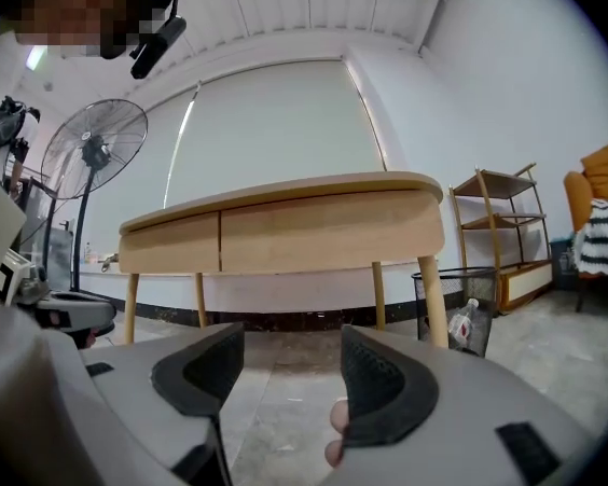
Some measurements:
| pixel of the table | (300, 224) |
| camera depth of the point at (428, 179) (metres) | 0.230 |
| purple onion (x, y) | purple onion not found |
